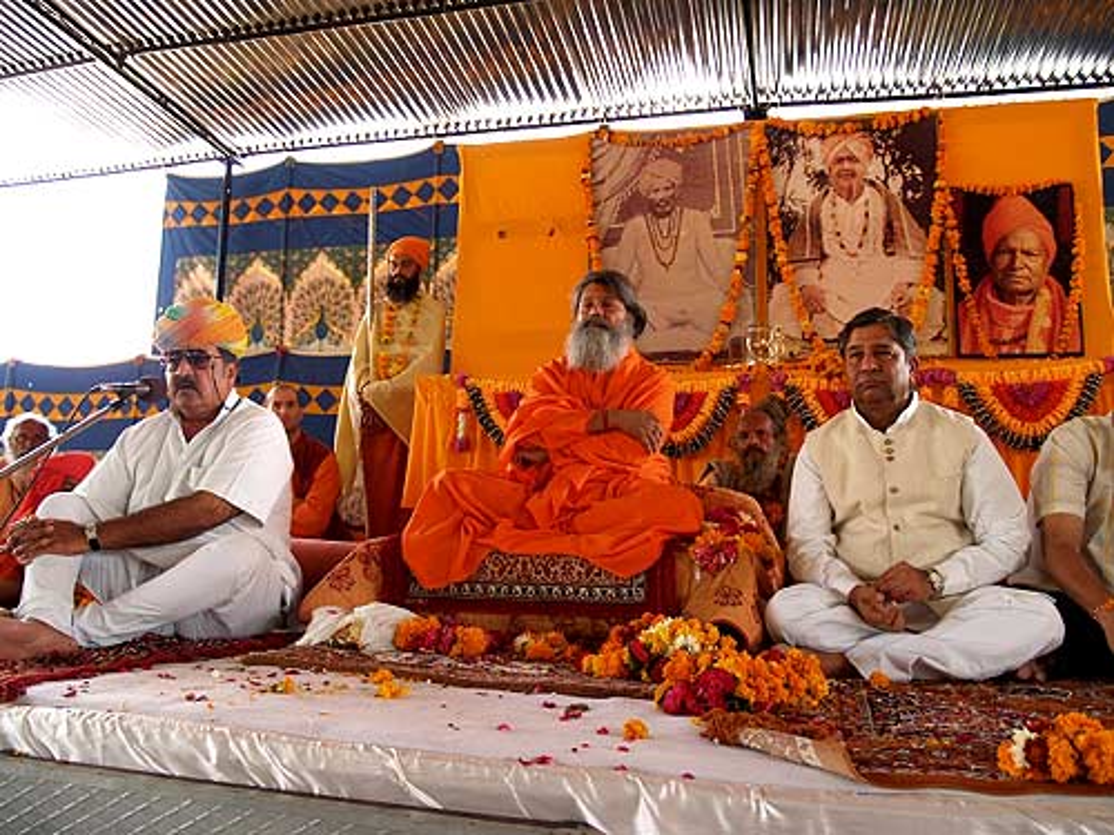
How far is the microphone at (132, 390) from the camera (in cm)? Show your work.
Edge pixels: (91, 390), (165, 390)
Actual size across the view ≈ 25.4 cm
Size in pixels = 165 - 91 = 74 px
Focal length ≈ 1000 px
Distance = focal length · actual size / size in pixels = 1000 · 25.4 / 74 = 343.2 cm
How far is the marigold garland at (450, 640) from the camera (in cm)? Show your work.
Edge pixels: (394, 631), (495, 644)
Actual size across the view ≈ 30.9 cm
Size in pixels = √((495 - 394)² + (644 - 631)²) = 102 px
Distance = focal length · actual size / size in pixels = 1000 · 30.9 / 102 = 302.9 cm
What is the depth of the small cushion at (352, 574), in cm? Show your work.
Edge pixels: (300, 602), (406, 573)
Actual size across the view ≈ 37.8 cm
Size in pixels = √((406 - 300)² + (602 - 573)²) = 110 px
Distance = focal length · actual size / size in pixels = 1000 · 37.8 / 110 = 343.6 cm
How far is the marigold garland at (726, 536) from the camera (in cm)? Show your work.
Edge pixels: (689, 549), (771, 549)
Actual size across the view ≈ 26.2 cm
Size in pixels = 771 - 689 = 82 px
Distance = focal length · actual size / size in pixels = 1000 · 26.2 / 82 = 319.5 cm
